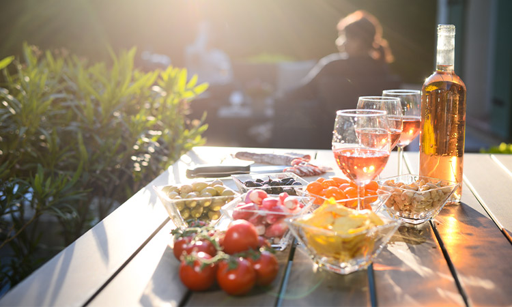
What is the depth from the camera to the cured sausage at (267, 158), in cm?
189.6
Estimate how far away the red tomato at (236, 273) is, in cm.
81.9
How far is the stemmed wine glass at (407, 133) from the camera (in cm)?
140.7
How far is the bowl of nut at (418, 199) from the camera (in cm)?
119.7
